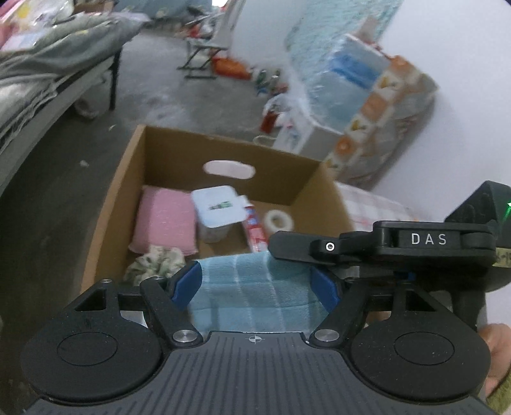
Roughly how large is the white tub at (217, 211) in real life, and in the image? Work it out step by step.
Actual size ≈ 7.0 cm
Edge pixels: (215, 186), (225, 237)
Apparent size = √((225 - 215)² + (237 - 186)²) = 52 px
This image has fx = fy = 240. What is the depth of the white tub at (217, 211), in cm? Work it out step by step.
Depth = focal length × actual size / apparent size = 240 × 7.0 / 52 = 32.3 cm
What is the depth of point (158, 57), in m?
1.732
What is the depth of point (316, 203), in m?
0.361
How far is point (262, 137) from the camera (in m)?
1.354
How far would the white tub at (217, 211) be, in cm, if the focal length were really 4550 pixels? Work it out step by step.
Depth = focal length × actual size / apparent size = 4550 × 7.0 / 52 = 612.5 cm
